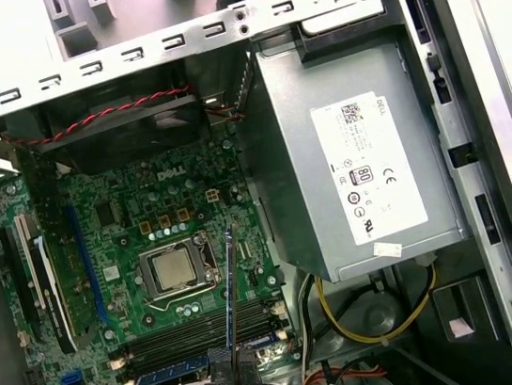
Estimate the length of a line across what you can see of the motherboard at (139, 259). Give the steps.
Physical size ≈ 24.3 cm
Endpoints: (6, 295), (261, 227)
Apparent size = √((261 − 6)² + (295 − 227)²) = 264 px
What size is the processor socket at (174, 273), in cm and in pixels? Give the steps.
Physical size ≈ 6.5 cm
Endpoints: (146, 284), (213, 259)
Apparent size = √((213 − 146)² + (284 − 259)²) = 72 px
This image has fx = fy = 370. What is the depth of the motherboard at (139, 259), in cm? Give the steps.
Distance = focal length × physical size / apparent size = 370 × 24.3 / 264 = 34.1 cm
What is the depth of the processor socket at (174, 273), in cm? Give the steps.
Distance = focal length × physical size / apparent size = 370 × 6.5 / 72 = 33.4 cm
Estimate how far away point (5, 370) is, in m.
0.312
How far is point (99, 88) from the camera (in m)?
0.195
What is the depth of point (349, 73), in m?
0.206
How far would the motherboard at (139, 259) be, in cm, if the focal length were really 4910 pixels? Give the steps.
Distance = focal length × physical size / apparent size = 4910 × 24.3 / 264 = 451.9 cm
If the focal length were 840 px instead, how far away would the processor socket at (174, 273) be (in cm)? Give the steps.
Distance = focal length × physical size / apparent size = 840 × 6.5 / 72 = 75.8 cm
